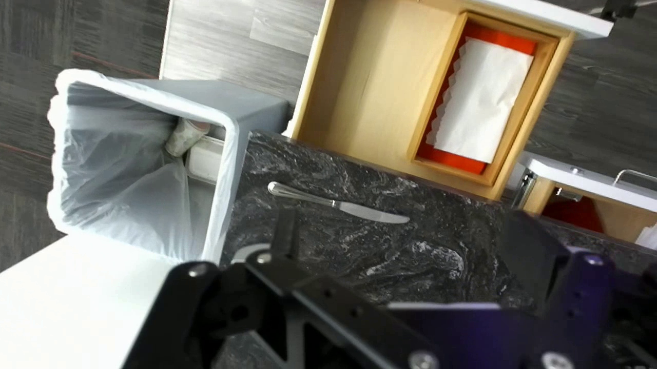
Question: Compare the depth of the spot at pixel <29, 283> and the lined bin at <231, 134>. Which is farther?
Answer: It would be the spot at pixel <29, 283>.

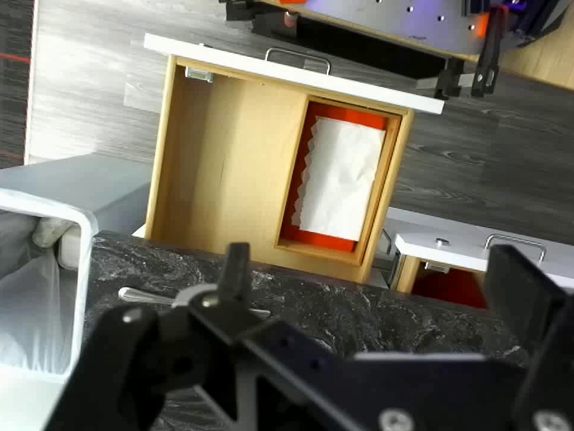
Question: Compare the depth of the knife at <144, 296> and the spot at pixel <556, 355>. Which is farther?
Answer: It would be the knife at <144, 296>.

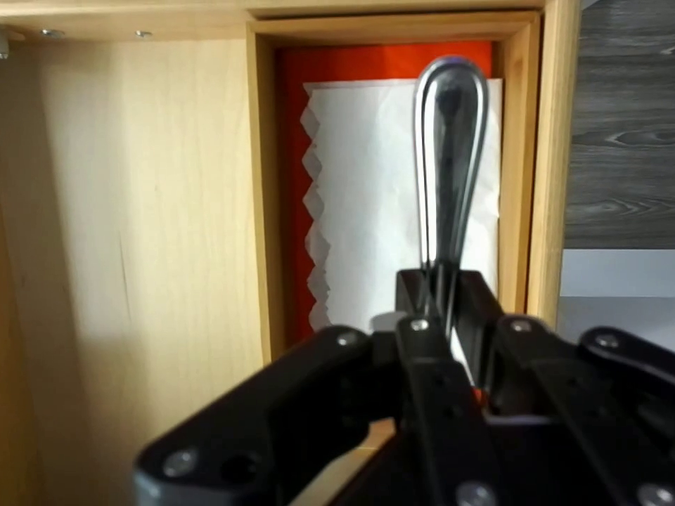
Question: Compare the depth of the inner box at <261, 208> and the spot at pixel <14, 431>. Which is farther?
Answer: It would be the spot at pixel <14, 431>.

